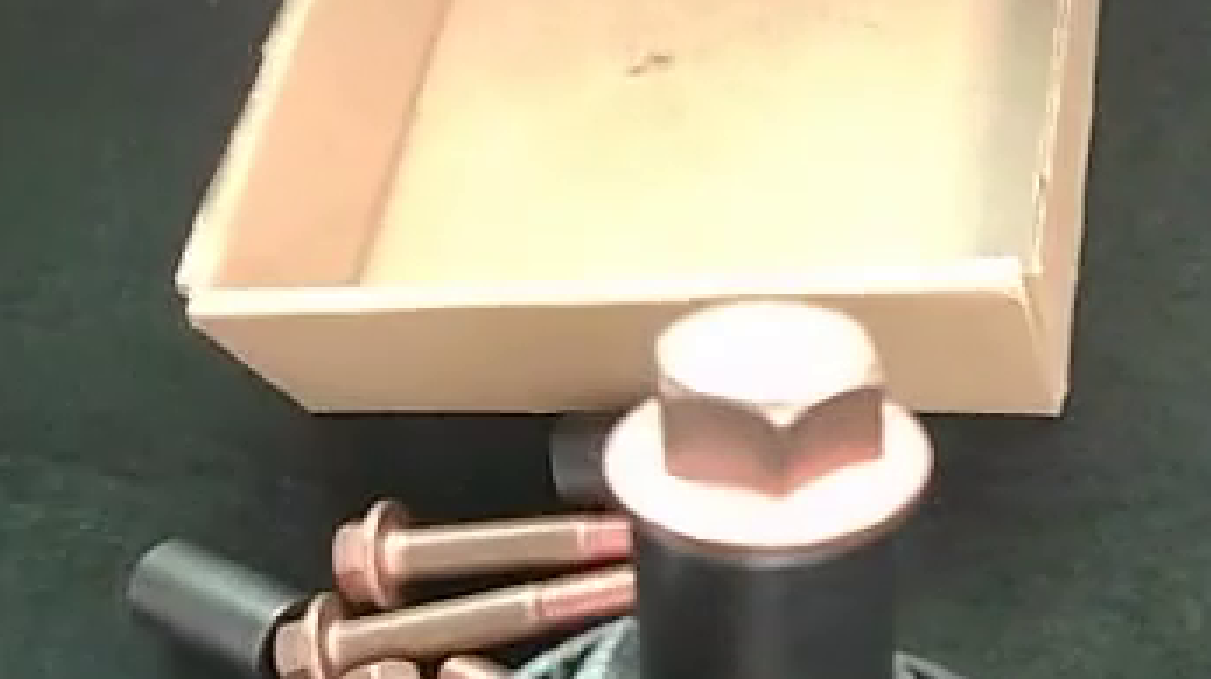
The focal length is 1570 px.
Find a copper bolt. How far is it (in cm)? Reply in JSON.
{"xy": [323, 642], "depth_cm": 27.6}
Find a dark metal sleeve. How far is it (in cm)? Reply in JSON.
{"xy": [764, 649], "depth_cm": 10.4}
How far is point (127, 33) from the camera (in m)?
0.392
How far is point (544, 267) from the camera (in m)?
0.321
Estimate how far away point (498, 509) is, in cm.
29.9
